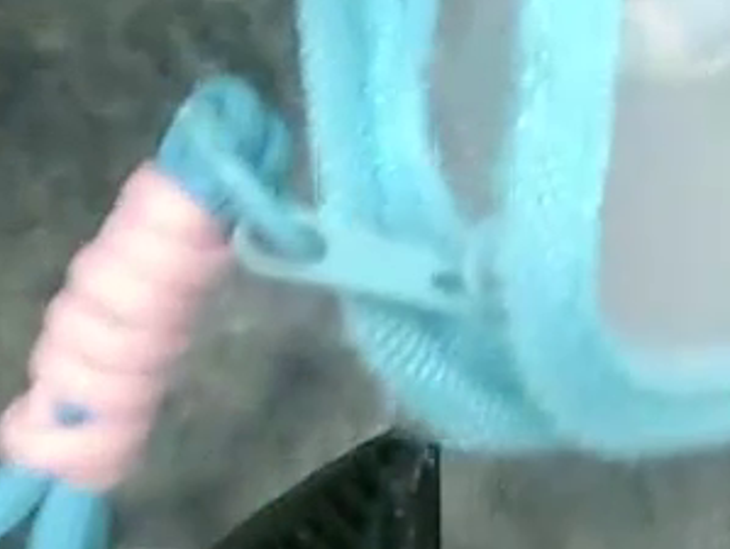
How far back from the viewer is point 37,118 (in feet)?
0.66

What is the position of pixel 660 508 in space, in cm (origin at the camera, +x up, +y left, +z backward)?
(-4.6, -5.7, -20.8)

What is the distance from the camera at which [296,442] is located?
20.0 centimetres

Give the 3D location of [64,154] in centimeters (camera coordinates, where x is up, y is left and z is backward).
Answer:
(2.1, 5.1, -20.2)

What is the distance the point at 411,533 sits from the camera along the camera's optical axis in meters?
0.12

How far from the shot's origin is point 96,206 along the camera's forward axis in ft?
0.66

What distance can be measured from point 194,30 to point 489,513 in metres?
0.10

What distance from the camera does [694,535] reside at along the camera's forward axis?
0.21 m

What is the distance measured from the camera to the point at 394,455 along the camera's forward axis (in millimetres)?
124

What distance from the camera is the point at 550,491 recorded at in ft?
0.68

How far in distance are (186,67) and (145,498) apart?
77 mm

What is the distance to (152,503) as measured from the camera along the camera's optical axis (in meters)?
0.19

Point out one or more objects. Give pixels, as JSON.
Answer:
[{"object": "zipper slider", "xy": [355, 264]}]
